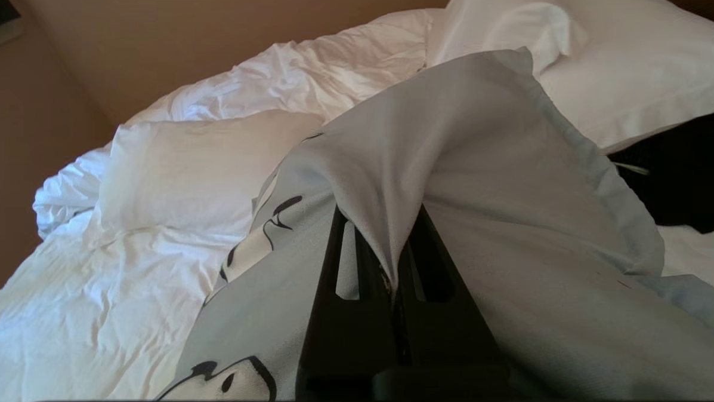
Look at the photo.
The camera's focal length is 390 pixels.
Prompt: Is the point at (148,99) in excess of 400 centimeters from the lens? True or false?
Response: false

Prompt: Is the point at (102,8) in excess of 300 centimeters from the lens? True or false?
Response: false

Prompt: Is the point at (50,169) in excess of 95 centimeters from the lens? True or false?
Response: true

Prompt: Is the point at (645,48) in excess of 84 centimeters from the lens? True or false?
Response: false

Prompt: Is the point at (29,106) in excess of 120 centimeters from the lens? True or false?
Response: true

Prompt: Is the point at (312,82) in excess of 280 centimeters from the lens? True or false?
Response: false

